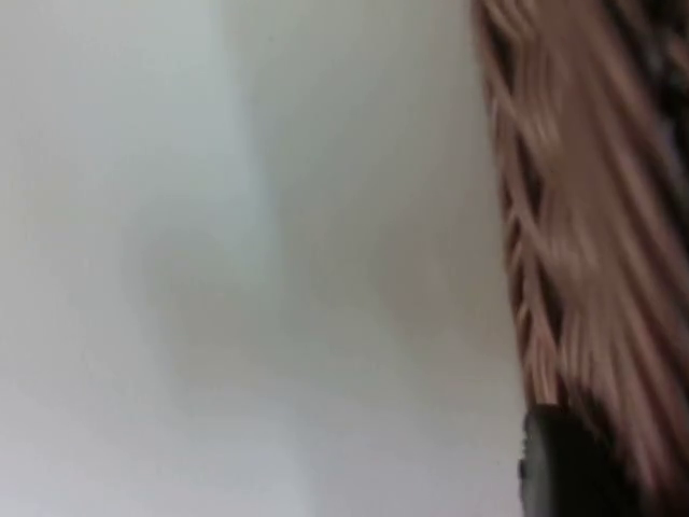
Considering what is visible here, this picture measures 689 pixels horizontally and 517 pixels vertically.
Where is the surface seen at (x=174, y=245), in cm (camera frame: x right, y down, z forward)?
(-3.5, -0.5, 13.5)

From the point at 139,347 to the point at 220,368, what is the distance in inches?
0.66

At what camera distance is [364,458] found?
0.149 meters

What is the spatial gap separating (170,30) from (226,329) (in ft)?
0.200

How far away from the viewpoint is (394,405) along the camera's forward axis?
150mm

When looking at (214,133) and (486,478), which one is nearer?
(214,133)

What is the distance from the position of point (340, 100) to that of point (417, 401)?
69mm

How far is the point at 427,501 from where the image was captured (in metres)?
0.154

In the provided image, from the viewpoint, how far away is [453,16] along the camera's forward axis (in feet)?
0.484

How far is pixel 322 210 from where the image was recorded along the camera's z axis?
142 millimetres

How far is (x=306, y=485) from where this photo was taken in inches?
5.74

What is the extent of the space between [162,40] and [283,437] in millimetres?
86

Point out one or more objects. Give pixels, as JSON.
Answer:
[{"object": "wicker wall", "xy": [587, 215]}]

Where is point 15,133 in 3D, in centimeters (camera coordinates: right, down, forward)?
(-6.3, -2.6, 12.5)

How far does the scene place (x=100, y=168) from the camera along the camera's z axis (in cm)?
13.0

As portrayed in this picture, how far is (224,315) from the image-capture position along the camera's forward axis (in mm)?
138

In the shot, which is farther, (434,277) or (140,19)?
(434,277)
